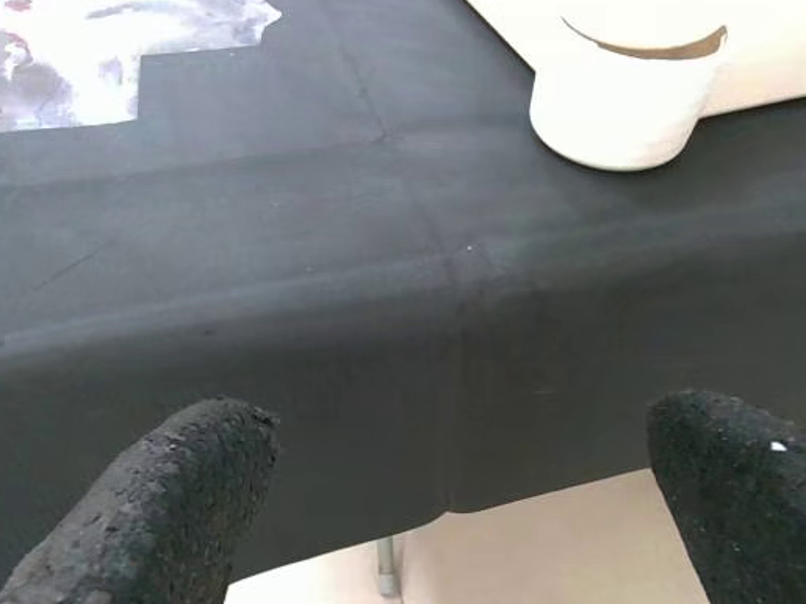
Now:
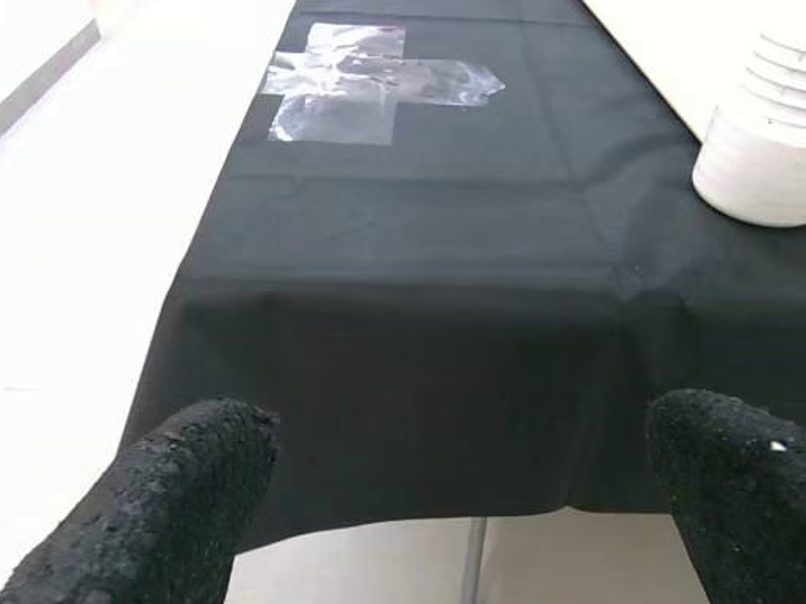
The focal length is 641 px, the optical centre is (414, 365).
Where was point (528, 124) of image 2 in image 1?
[315, 61]
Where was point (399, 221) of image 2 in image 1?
[160, 238]
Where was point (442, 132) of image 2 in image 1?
[206, 90]
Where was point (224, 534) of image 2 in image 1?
on the gripper
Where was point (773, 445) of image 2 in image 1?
on the gripper
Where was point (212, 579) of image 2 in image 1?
on the gripper
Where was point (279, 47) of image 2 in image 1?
out of view
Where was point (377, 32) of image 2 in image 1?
out of view
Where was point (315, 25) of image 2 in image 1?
out of view
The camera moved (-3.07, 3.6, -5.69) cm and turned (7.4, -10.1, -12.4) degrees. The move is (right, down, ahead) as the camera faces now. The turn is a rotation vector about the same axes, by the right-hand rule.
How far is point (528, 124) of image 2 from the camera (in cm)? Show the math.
Same point in image 1: (315, 61)
Lens distortion: small
With the camera's turn undone = (315, 61) rotated by (-7.4, 10.1, 12.4) degrees = (485, 156)
Disparity in x = 485 - 528 = -43 px
Pixels from centre = 485 - 414 = 71 px
Depth = (focal length * move right - pixels from centre * move ahead) / disparity = (641 * (-3.07) - 71 * (-5.69)) / (-43) = (-1967.87 - (-403.99)) / (-43) = -1563.88 / (-43) = 36.4 cm
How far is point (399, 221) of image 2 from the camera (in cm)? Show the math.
Same point in image 1: (160, 238)
Lens distortion: small
With the camera's turn undone = (160, 238) rotated by (-7.4, 10.1, 12.4) degrees = (308, 290)
Disparity in x = 308 - 399 = -91 px
Pixels from centre = 308 - 414 = -106 px
Depth = (focal length * move right - pixels from centre * move ahead) / disparity = (641 * (-3.07) - (-106) * (-5.69)) / (-91) = (-1967.87 - 603.14) / (-91) = -2571.01 / (-91) = 28.3 cm
